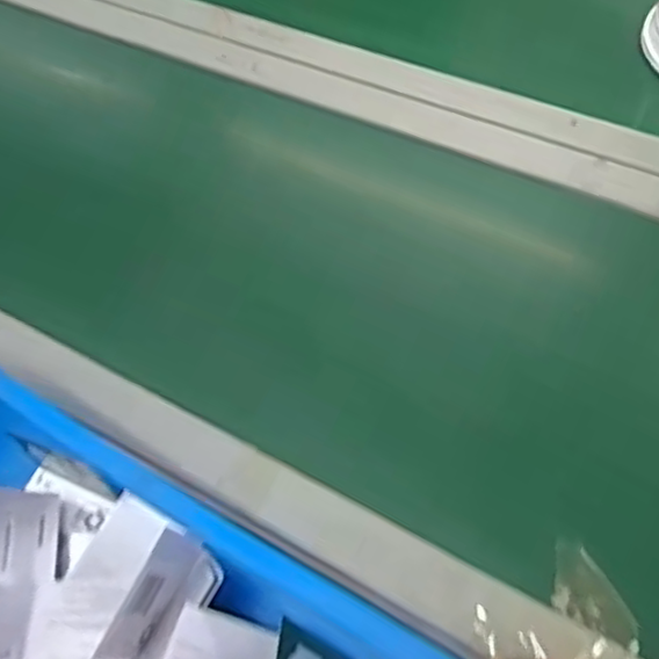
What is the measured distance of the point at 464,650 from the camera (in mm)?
423

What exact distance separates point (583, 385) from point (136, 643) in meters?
0.555

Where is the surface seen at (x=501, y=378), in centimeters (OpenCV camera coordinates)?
(20.7, 5.0, 80.2)

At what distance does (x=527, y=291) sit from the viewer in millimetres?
781

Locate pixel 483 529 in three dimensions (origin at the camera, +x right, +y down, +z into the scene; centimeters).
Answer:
(17.8, 21.3, 79.8)

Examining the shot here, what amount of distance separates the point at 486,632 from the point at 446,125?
425 millimetres

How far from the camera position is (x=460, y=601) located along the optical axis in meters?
0.432

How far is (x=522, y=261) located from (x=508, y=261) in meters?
0.016

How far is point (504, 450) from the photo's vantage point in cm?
80.5

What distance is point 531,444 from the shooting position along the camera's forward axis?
0.800 meters

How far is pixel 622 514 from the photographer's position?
0.762m

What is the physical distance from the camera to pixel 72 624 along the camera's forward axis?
17.99 inches

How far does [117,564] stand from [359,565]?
0.149m

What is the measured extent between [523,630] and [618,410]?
0.424 m

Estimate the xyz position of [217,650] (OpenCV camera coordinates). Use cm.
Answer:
(-5.5, 16.0, 39.3)

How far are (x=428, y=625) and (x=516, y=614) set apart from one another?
0.052 m

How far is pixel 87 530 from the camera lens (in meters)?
0.487

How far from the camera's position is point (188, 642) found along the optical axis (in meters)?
0.386
